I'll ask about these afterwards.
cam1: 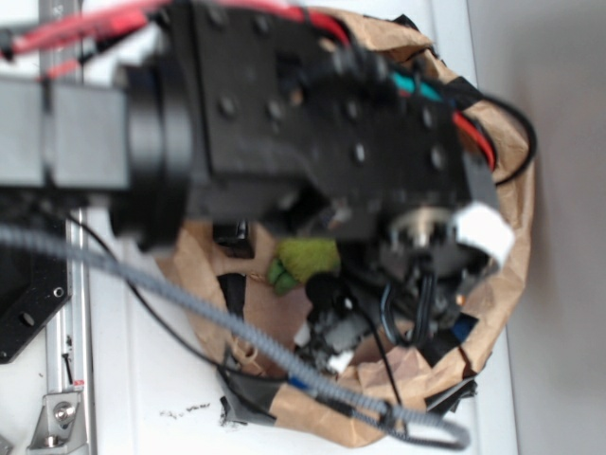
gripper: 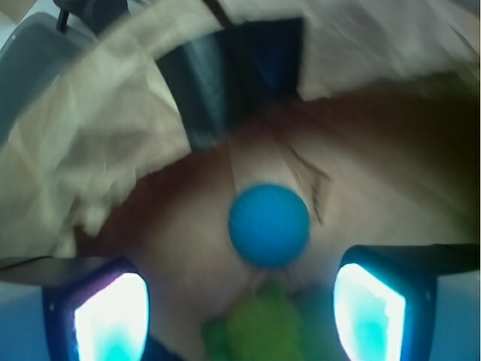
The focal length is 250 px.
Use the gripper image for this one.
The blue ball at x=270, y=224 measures 1.5 inches across.
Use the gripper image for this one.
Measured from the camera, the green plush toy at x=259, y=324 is 4.5 inches away.
